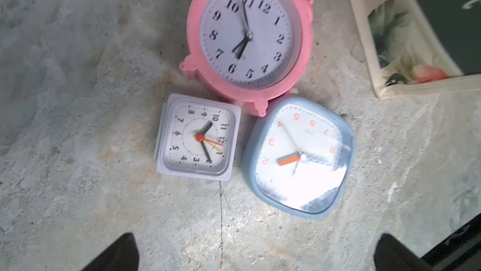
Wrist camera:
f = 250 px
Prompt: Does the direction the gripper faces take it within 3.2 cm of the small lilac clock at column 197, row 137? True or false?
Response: false

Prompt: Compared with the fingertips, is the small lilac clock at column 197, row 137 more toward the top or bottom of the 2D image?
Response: top

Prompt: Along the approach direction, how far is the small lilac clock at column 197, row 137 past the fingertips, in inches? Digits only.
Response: 4.5

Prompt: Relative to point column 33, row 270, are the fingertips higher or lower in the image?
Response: higher

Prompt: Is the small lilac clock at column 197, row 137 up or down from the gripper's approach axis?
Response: down

